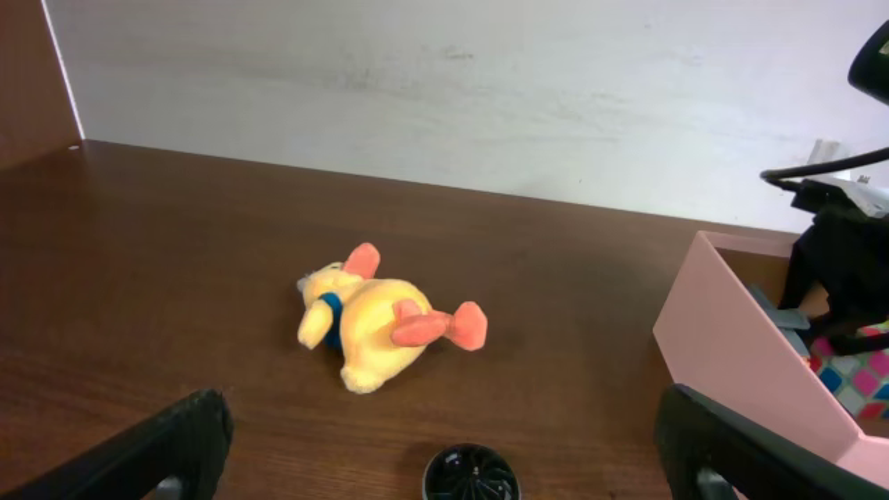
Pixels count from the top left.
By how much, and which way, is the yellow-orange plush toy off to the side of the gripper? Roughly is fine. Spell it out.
left five centimetres

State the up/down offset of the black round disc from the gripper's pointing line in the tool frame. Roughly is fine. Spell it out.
down fourteen centimetres

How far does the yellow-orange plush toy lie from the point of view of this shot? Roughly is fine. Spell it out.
thirty centimetres

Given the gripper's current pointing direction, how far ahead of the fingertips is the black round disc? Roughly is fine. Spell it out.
nine centimetres

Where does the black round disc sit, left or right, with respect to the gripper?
right

